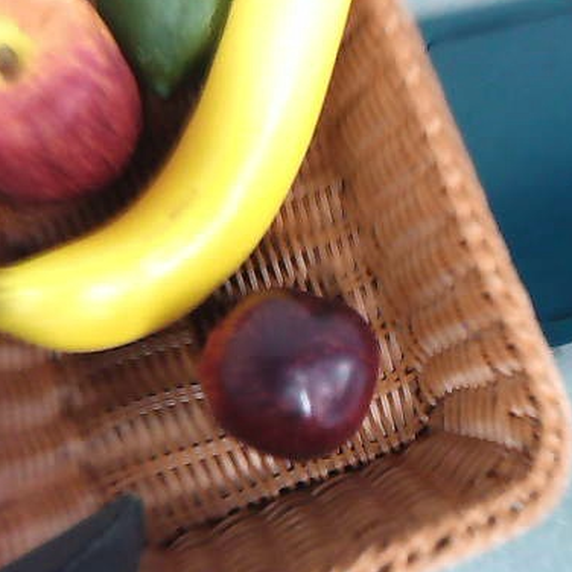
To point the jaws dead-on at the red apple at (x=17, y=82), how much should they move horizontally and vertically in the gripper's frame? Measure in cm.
left 10.8, up 7.2
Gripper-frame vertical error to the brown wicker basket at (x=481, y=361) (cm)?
down 2.2
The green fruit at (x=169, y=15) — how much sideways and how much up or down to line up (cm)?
left 7.1, up 9.4
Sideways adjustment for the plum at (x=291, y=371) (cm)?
left 2.5
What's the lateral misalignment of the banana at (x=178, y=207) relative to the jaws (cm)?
left 6.6
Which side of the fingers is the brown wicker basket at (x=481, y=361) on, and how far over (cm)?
right 3.9
